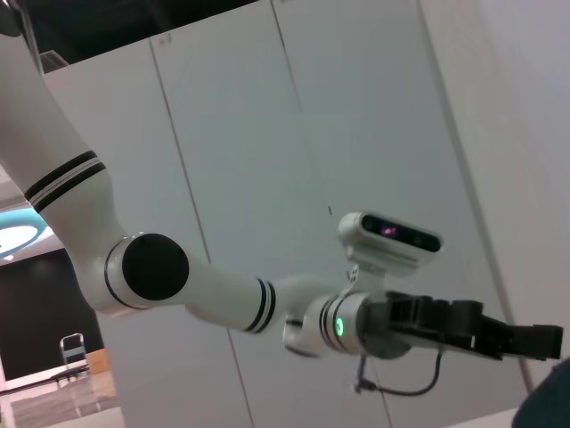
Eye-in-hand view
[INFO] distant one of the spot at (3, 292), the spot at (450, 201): spot at (3, 292)
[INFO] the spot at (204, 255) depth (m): 1.56
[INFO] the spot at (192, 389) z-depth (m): 1.60
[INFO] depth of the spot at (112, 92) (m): 1.53
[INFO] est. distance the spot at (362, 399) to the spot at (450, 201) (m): 0.63
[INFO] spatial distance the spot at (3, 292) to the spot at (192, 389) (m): 4.50
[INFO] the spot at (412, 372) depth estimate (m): 1.59
